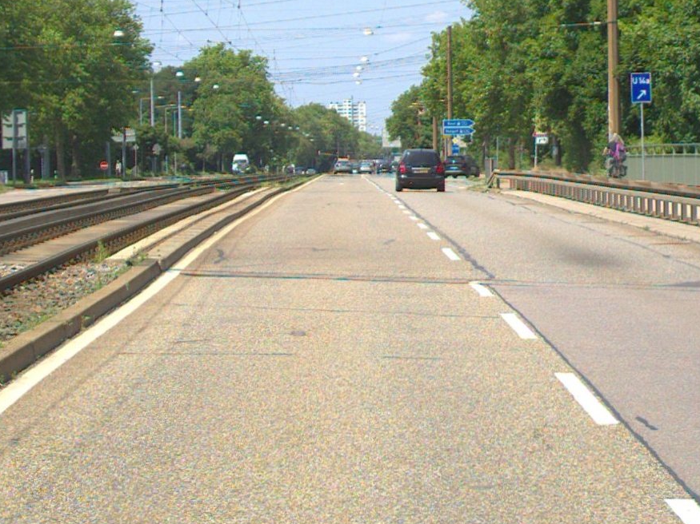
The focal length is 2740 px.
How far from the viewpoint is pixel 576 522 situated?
36.9 feet

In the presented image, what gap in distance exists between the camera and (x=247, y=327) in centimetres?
2224

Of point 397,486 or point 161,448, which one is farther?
point 161,448

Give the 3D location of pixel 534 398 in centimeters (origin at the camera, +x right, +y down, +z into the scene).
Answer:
(109, 80, 1614)

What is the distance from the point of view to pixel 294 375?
1781 centimetres

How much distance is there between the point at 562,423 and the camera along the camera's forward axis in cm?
1460

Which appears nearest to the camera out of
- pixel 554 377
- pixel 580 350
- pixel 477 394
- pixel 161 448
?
pixel 161 448

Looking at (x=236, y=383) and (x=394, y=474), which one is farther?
(x=236, y=383)

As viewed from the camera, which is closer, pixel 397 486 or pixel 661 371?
pixel 397 486

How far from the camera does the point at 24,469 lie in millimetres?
12814

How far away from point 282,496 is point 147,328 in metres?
10.4

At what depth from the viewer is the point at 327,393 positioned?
54.2ft

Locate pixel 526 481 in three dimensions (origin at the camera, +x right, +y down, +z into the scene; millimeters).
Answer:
(799, 986, 12422)

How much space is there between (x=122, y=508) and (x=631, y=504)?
2.14 m

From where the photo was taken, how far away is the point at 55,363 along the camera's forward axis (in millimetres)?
18419

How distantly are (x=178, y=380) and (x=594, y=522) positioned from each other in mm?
6419

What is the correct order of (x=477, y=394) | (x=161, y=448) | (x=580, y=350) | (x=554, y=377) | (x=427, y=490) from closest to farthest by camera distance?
1. (x=427, y=490)
2. (x=161, y=448)
3. (x=477, y=394)
4. (x=554, y=377)
5. (x=580, y=350)

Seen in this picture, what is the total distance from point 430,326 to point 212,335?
2029 millimetres

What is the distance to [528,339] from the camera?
68.1 ft

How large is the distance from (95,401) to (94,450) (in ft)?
7.74

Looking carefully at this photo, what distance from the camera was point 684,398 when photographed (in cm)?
1623

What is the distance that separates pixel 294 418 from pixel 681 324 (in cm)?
816

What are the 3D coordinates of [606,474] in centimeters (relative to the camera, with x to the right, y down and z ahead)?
(118, 97, 1264)
